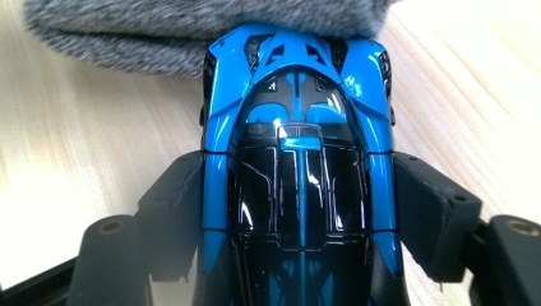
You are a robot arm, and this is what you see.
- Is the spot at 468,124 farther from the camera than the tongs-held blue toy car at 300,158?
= Yep.
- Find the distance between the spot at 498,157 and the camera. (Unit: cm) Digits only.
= 14.9
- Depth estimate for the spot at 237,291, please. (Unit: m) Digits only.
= 0.074
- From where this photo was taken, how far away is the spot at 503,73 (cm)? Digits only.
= 16.7
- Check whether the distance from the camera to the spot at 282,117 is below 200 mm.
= Yep.
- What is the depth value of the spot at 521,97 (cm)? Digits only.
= 16.1
